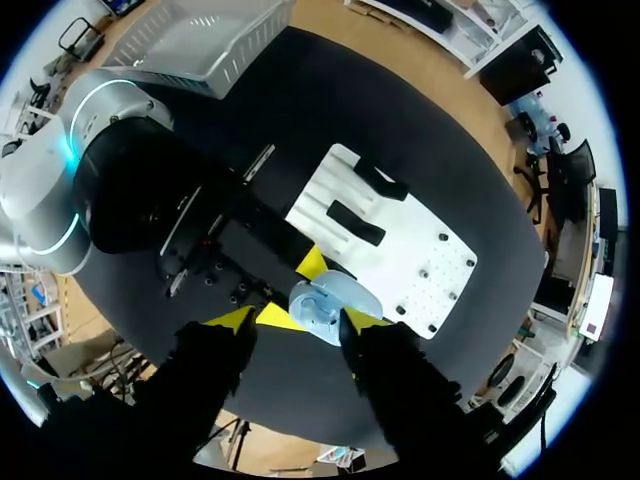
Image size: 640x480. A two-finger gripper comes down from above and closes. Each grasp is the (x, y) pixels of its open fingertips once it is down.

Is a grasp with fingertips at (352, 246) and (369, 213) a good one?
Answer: Yes

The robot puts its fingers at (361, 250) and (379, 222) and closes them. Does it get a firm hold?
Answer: Yes

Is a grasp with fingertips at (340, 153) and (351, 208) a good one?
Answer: No

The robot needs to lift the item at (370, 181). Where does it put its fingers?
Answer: [[367, 195], [382, 169]]

